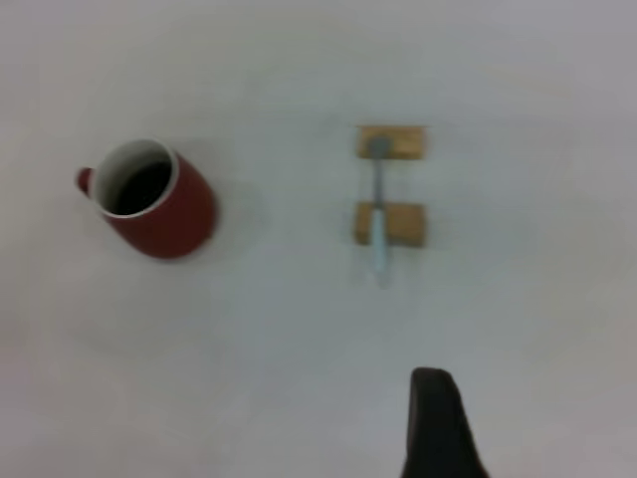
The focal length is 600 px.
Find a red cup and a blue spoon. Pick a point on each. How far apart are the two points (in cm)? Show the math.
Red cup: at (159, 203), depth ≈ 49.5 cm
Blue spoon: at (378, 214), depth ≈ 51.9 cm
Gap in the image plane ≈ 18.1 cm
Depth gap = 51.9 − 49.5 = 2.4 cm
Straight-line distance = √(gap in the image plane² + depth gap²) = √(18.1² + 2.4²) = 18.3 cm
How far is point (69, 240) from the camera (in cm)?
60.4
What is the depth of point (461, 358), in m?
0.485
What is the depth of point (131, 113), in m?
0.654
